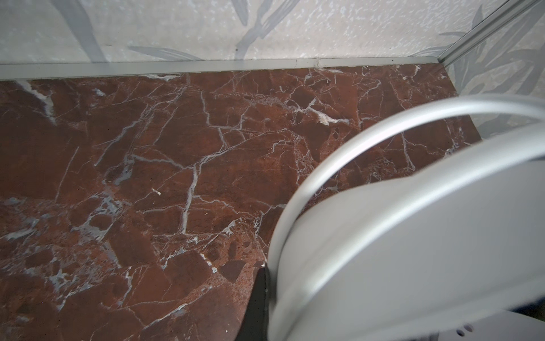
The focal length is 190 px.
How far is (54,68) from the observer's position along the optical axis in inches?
9.87

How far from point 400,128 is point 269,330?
0.08m

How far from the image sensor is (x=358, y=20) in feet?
1.17

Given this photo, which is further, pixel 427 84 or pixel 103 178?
pixel 427 84

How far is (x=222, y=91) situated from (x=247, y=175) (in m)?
0.13

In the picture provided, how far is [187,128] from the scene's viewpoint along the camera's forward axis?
0.27m

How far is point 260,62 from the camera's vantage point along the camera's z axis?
0.35 metres

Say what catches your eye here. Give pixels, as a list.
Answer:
- band (383,236)

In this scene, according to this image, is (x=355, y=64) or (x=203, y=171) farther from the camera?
(x=355, y=64)

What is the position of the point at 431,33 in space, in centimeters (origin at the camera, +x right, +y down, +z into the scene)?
(38.4, -30.6, 45.9)

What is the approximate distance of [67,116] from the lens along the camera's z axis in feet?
0.75

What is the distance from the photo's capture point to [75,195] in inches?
8.29

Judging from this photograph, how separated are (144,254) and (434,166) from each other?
263 millimetres

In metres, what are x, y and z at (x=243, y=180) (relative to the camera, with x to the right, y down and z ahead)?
(-0.039, 0.014, 0.270)

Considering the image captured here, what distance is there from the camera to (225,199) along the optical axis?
256 mm

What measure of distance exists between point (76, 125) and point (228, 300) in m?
0.27

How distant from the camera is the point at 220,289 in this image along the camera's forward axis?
0.743 feet

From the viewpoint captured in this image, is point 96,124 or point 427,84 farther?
point 427,84
